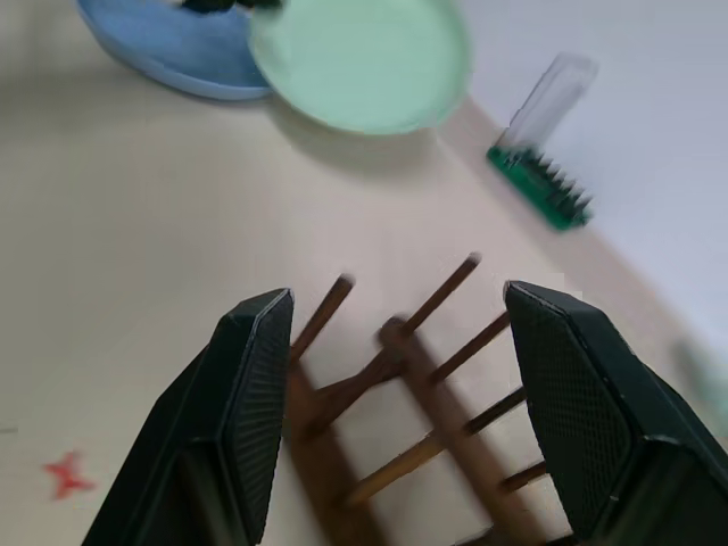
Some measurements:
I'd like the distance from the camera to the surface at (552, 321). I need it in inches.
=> 3.1 in
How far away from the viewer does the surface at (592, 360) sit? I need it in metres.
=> 0.068 m
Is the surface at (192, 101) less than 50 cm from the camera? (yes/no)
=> yes
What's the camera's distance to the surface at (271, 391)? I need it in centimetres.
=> 7.9 cm
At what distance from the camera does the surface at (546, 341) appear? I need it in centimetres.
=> 8.1 cm
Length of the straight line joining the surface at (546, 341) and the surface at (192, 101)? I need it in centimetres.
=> 38.9 cm
